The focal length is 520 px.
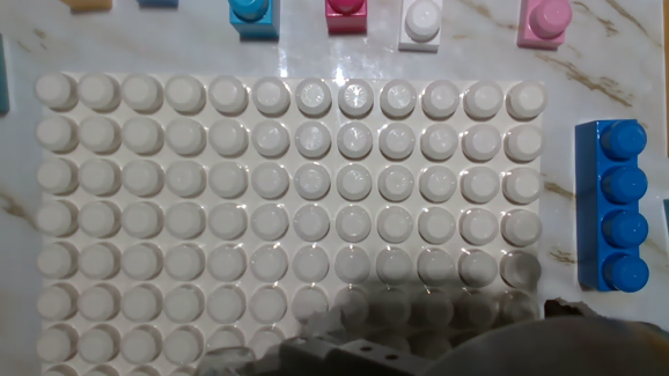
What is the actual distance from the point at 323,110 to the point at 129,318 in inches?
8.48

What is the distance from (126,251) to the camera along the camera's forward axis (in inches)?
15.70

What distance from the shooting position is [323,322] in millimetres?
397

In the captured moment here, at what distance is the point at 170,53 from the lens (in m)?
0.43

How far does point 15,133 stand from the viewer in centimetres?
43.1

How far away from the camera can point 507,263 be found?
0.39 meters

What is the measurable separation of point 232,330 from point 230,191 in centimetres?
10.7

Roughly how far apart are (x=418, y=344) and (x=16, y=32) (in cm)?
40.2

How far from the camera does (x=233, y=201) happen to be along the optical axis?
1.331ft

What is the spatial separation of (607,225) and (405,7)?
22.0cm

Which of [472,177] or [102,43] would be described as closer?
[472,177]

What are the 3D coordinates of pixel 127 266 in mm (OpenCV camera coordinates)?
(-155, 59, 398)

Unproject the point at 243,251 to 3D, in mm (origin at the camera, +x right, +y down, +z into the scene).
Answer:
(-70, 49, 403)

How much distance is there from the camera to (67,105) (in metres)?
0.40

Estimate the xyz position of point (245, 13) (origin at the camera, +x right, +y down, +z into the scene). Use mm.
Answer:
(-62, -123, 374)

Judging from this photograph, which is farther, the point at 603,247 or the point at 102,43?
the point at 102,43

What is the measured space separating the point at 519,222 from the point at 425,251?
0.239 feet

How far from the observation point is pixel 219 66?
427 mm

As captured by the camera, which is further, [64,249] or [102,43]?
[102,43]

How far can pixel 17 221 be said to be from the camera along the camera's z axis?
432 mm

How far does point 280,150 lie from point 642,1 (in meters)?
0.31
